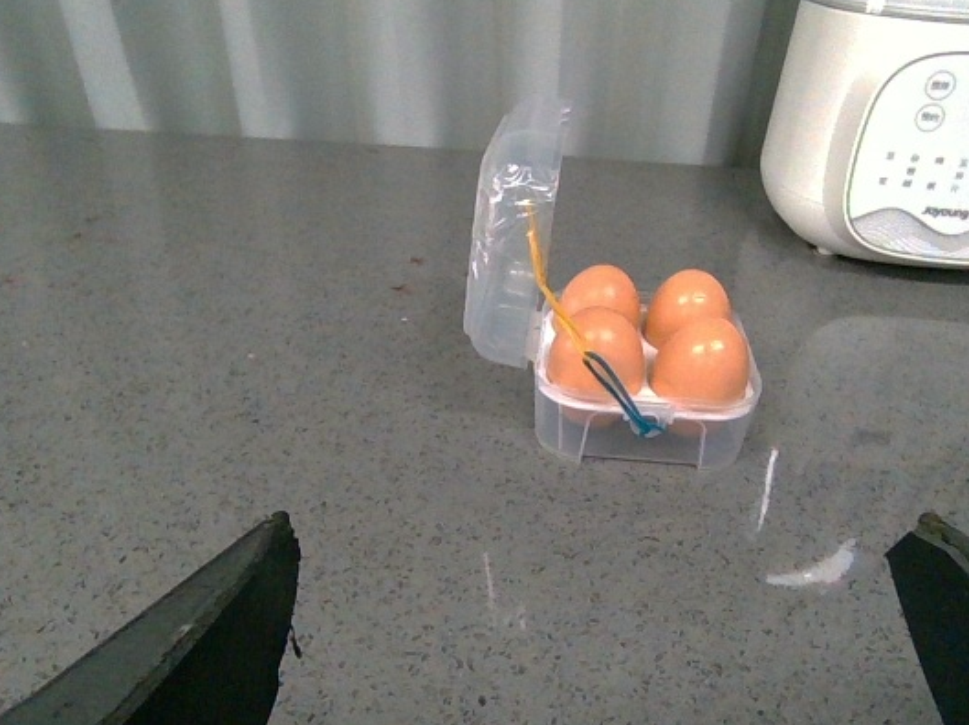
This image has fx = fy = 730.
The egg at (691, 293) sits 26.0 centimeters from the gripper's fingertips.
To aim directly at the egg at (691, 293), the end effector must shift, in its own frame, down.
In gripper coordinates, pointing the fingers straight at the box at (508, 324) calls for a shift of 1.7 centimeters to the left and 6.0 centimeters down.
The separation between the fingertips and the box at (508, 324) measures 20.8 centimeters.
